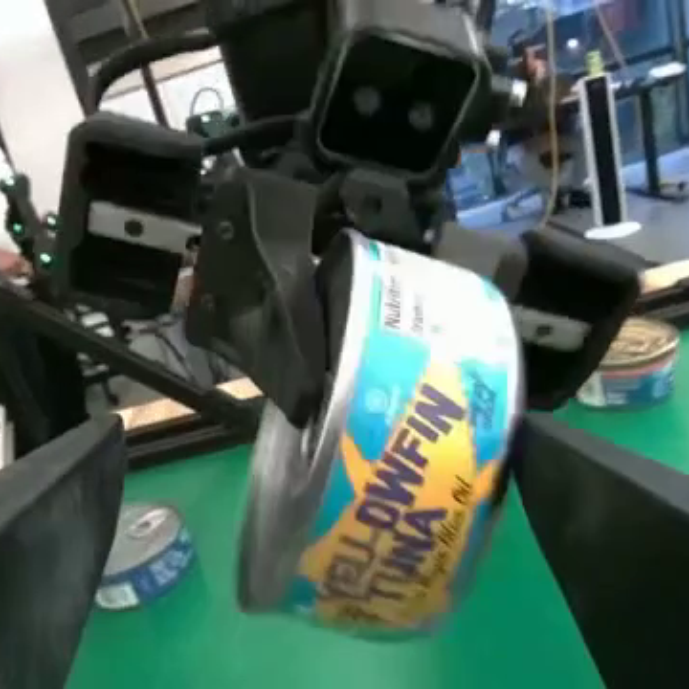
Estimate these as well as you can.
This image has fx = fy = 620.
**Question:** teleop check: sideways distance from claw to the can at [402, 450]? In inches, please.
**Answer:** 0.4 to the right

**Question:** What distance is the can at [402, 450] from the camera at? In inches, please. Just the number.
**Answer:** 3.9

